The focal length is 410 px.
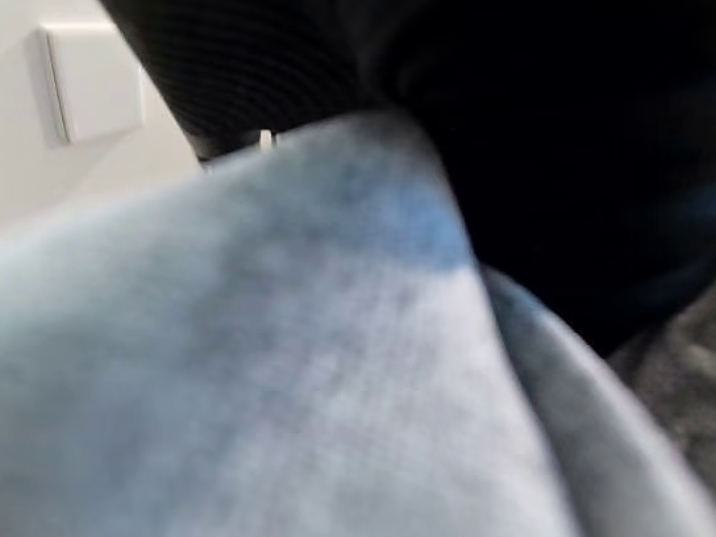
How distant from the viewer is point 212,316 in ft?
0.192

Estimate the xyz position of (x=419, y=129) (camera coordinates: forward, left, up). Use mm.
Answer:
(72, -10, 23)

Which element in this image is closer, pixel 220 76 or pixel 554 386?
pixel 554 386

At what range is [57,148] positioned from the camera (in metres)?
0.329

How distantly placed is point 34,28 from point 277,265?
357 millimetres

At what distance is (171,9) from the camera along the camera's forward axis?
0.072 m

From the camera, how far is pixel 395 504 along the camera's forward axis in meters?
0.043

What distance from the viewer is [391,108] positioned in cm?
7.3

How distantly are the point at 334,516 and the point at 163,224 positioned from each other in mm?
48

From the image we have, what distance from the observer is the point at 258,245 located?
65 mm

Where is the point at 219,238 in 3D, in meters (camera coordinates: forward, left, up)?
(0.065, 0.022, 0.005)

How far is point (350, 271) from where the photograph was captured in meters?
0.062

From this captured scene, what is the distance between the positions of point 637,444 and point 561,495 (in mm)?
13

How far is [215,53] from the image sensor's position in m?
0.076

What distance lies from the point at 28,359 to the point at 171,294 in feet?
0.062

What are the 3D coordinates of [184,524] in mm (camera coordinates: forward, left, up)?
(44, 19, -29)

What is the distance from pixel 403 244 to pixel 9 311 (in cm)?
5.5

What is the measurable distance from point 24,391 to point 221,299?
1.03 inches

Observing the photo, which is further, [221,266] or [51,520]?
[221,266]

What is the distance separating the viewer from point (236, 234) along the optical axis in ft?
0.215
